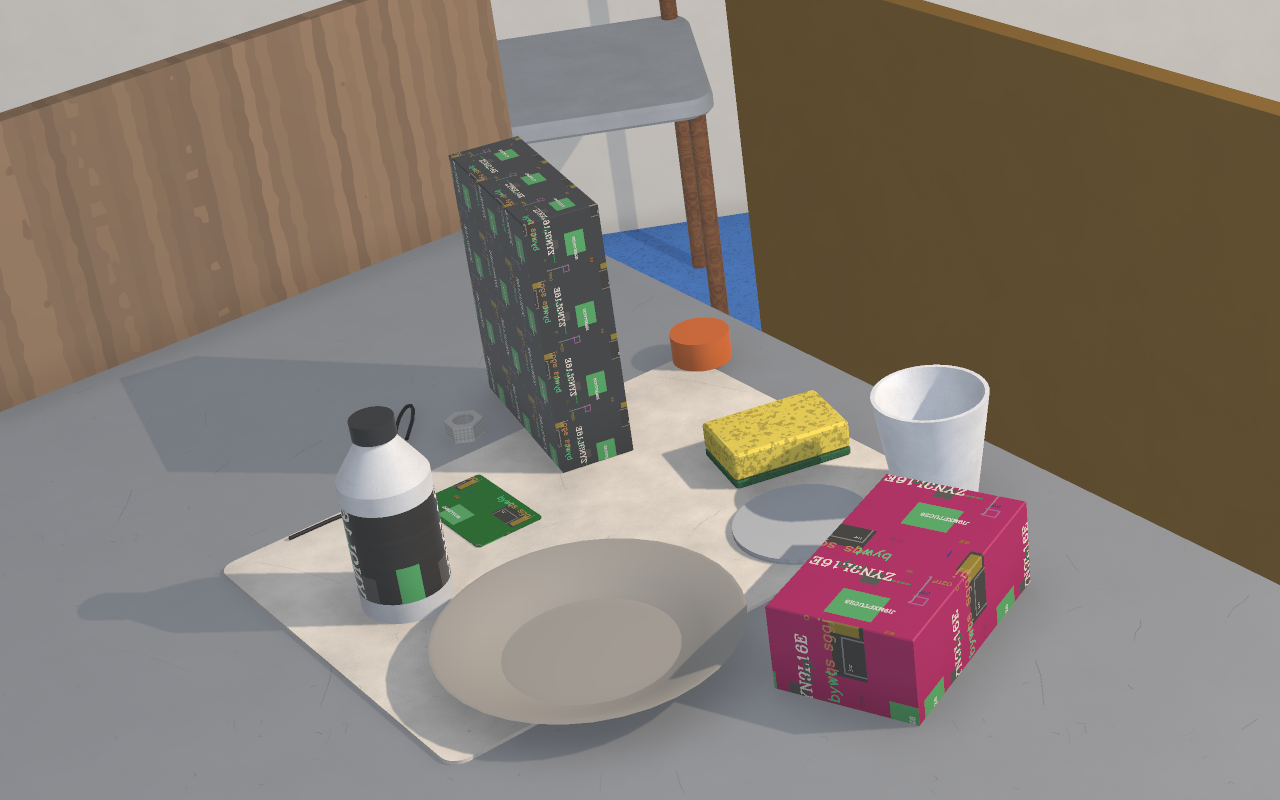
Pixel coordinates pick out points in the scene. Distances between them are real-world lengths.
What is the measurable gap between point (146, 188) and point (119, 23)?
2143 millimetres

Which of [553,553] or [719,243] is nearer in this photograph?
[553,553]

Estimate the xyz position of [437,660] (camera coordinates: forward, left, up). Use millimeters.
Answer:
(1389, 126, -162)

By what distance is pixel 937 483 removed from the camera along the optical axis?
1484 millimetres

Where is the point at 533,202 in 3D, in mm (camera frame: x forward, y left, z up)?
(1553, 74, 137)

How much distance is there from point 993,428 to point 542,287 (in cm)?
64.2

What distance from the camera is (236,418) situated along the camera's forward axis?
5.771 ft

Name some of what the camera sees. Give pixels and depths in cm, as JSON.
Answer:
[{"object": "cylinder", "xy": [700, 344], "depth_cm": 171.4}, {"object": "cup", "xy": [933, 441], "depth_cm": 146.3}]

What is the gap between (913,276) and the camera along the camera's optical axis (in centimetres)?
205.9

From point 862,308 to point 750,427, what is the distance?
588 mm

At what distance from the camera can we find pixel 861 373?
2.189 meters

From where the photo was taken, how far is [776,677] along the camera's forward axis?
1.354 metres

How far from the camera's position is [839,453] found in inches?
62.33

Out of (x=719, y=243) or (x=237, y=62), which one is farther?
(x=719, y=243)

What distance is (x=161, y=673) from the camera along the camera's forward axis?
4.783ft

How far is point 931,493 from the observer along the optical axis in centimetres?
141.8

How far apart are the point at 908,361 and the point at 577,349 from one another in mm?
616

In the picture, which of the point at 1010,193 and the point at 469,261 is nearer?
the point at 469,261
